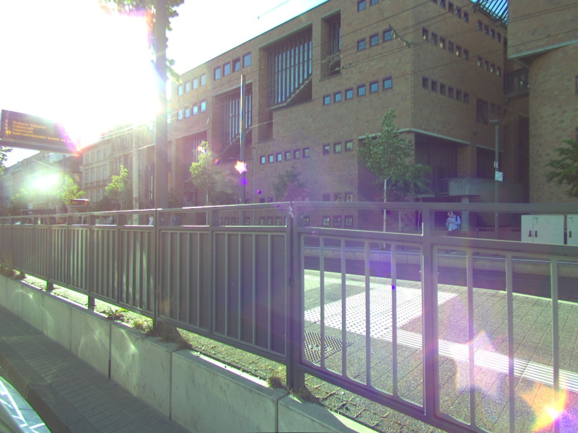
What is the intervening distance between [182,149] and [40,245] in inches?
1907

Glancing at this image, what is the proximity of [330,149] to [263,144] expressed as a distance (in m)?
8.94

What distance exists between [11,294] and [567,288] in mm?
10043

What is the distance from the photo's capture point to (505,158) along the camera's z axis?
37620 millimetres

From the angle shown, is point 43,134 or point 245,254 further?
point 245,254

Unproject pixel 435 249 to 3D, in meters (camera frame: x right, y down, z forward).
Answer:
(5.75, 1.25, 14.00)

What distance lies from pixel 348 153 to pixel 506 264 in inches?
872

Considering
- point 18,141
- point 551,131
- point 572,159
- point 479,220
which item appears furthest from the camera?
point 479,220

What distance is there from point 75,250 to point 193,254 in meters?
12.4

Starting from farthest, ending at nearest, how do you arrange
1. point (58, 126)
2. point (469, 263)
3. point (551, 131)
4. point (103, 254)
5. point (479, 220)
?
point (479, 220), point (551, 131), point (469, 263), point (58, 126), point (103, 254)

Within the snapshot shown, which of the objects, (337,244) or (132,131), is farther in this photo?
(337,244)

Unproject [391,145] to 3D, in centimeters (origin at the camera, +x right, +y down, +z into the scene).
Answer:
(411, -275, 1439)

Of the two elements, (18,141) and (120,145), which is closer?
(18,141)

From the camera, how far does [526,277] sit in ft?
29.6

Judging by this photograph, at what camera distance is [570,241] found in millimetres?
11001

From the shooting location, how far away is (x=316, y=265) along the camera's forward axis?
1182cm

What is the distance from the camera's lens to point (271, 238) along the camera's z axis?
19842 mm

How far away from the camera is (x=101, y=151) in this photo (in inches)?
2659

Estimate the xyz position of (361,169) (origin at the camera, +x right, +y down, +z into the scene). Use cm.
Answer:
(625, -396, 3082)

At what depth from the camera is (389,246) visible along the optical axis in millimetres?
14590

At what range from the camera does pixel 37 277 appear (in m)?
5.41

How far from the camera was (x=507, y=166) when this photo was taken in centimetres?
3736

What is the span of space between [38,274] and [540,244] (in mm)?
13257
